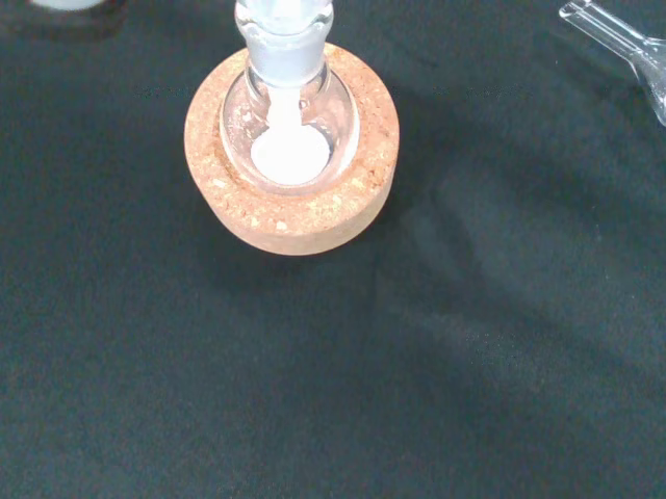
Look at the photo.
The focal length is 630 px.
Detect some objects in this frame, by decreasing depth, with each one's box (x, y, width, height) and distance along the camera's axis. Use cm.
clear glass adapter: [559, 0, 107, 126], 26.5 cm
cork ring stand: [184, 43, 216, 213], 21.9 cm
clear glass flask: [221, 0, 139, 195], 17.2 cm

